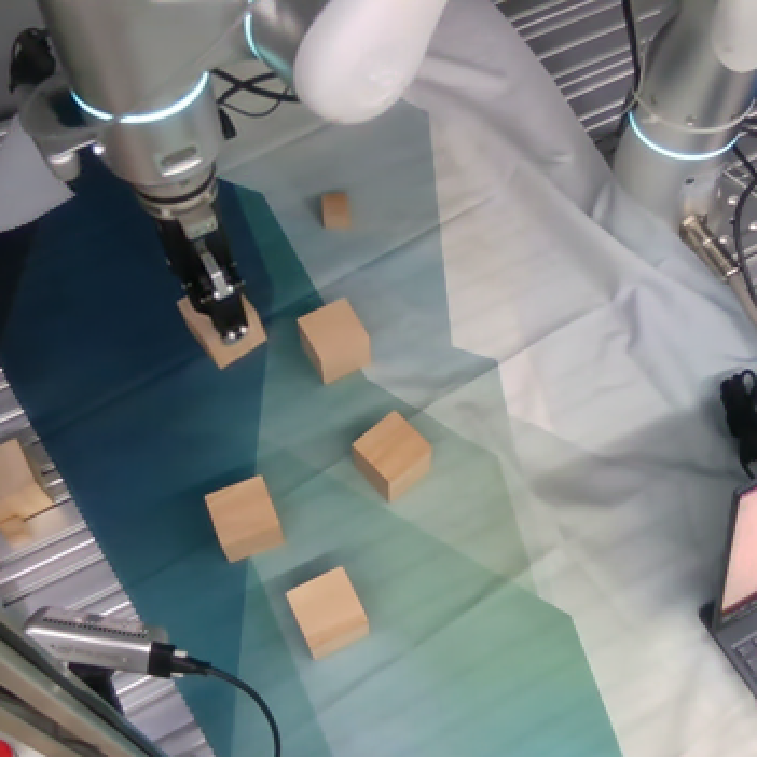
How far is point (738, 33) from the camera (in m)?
0.914
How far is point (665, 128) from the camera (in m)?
1.053
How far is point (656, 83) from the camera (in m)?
1.021
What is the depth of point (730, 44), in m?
0.930
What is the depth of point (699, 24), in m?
0.932
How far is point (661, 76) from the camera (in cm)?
101.2
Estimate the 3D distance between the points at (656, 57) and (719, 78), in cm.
7.0
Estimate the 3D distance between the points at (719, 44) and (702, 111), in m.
0.092
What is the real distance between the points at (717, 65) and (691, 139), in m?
0.103
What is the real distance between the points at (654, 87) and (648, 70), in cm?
2.0
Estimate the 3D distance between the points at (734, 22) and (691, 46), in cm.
6.5
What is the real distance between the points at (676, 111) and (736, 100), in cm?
6.0
